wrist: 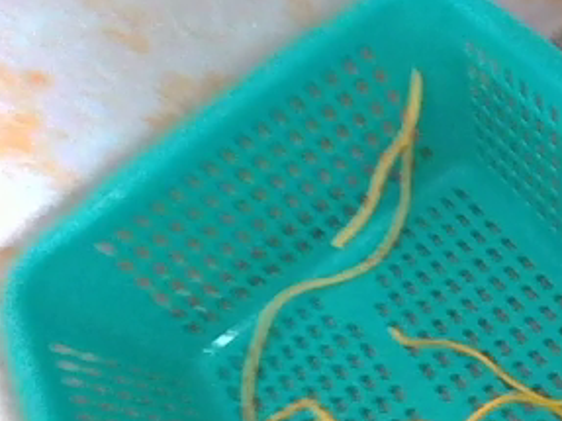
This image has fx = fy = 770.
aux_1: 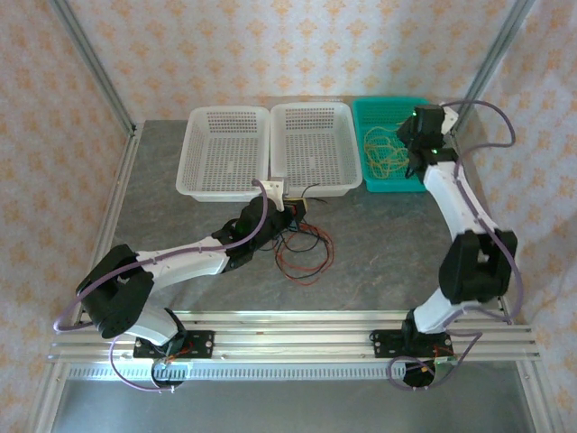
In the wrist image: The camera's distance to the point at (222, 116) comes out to 38 cm.
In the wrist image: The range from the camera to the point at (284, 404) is 39 cm.
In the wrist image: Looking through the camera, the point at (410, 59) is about 39 cm away.
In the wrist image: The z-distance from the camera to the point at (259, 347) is 41 cm.
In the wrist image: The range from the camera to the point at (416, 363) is 37 cm.
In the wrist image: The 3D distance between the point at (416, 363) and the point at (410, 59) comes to 15 cm.
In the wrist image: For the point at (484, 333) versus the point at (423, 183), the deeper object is the point at (423, 183).
